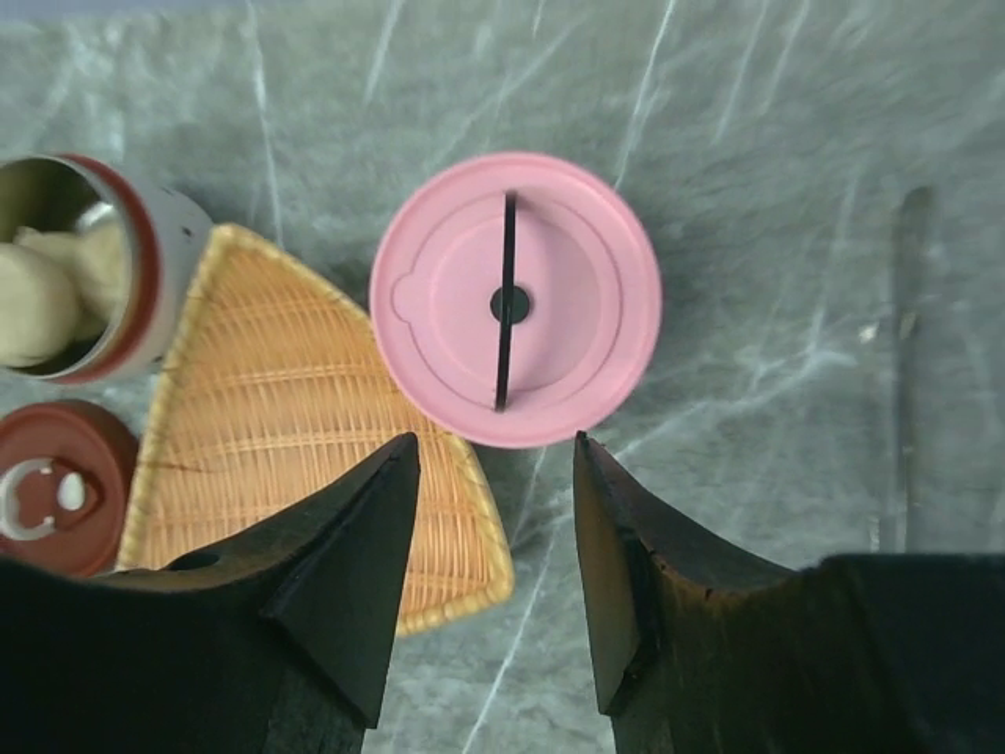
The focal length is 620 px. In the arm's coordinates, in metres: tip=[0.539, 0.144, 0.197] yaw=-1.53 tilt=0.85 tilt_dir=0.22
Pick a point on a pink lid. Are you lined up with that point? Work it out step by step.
Pink lid: pixel (514, 299)
Where the gripper would land if lowered straight down: (557, 407)
Gap right in the image ≈ -0.017 m
Gap up in the image ≈ 0.045 m
Image right, in the arm's axes = (cos(yaw), sin(yaw)) = (cos(-1.53), sin(-1.53)) = (0.041, -0.999)
Image up, in the arm's axes = (-sin(yaw), cos(yaw)) = (0.999, 0.041)
Move = gap right × image right + gap up × image up = -0.017 × (0.041, -0.999) + 0.045 × (0.999, 0.041) = (0.044, 0.019) m
Target = tip + move = (0.539, 0.144) + (0.044, 0.019) = (0.583, 0.163) m
Length of the move = √(0.044² + 0.019²) = 0.048 m
Lined up (within 0.02 m)? 0.048 ≥ 0.02, so no
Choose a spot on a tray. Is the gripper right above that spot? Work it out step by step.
Tray: pixel (299, 424)
Where the gripper would land if lowered straight down: (557, 407)
Gap right in the image ≈ -0.156 m
Gap up in the image ≈ -0.019 m
Image right, in the arm's axes = (cos(yaw), sin(yaw)) = (cos(-1.53), sin(-1.53)) = (0.041, -0.999)
Image up, in the arm's axes = (-sin(yaw), cos(yaw)) = (0.999, 0.041)
Move = gap right × image right + gap up × image up = -0.156 × (0.041, -0.999) + (-0.019) × (0.999, 0.041) = (-0.025, 0.155) m
Target = tip + move = (0.539, 0.144) + (-0.025, 0.155) = (0.514, 0.299) m
Length of the move = √((-0.025)² + 0.155²) = 0.157 m
Lined up (within 0.02 m)? 0.157 ≥ 0.02, so no
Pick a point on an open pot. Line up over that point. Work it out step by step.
Open pot: pixel (134, 267)
Where the gripper would land if lowered straight down: (557, 407)
Gap right in the image ≈ -0.201 m
Gap up in the image ≈ 0.062 m
Image right, in the arm's axes = (cos(yaw), sin(yaw)) = (cos(-1.53), sin(-1.53)) = (0.041, -0.999)
Image up, in the arm's axes = (-sin(yaw), cos(yaw)) = (0.999, 0.041)
Move = gap right × image right + gap up × image up = -0.201 × (0.041, -0.999) + 0.062 × (0.999, 0.041) = (0.054, 0.203) m
Target = tip + move = (0.539, 0.144) + (0.054, 0.203) = (0.593, 0.347) m
Length of the move = √(0.054² + 0.203²) = 0.210 m
Lined up before the move (within 0.02 m)? 0.210 ≥ 0.02, so no
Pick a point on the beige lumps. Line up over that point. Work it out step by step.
Beige lumps: pixel (32, 291)
Where the gripper would land if lowered straight down: (557, 407)
Gap right in the image ≈ -0.244 m
Gap up in the image ≈ 0.051 m
Image right, in the arm's axes = (cos(yaw), sin(yaw)) = (cos(-1.53), sin(-1.53)) = (0.041, -0.999)
Image up, in the arm's axes = (-sin(yaw), cos(yaw)) = (0.999, 0.041)
Move = gap right × image right + gap up × image up = -0.244 × (0.041, -0.999) + 0.051 × (0.999, 0.041) = (0.041, 0.246) m
Target = tip + move = (0.539, 0.144) + (0.041, 0.246) = (0.580, 0.390) m
Length of the move = √(0.041² + 0.246²) = 0.249 m
Lined up before the move (within 0.02 m)? 0.249 ≥ 0.02, so no
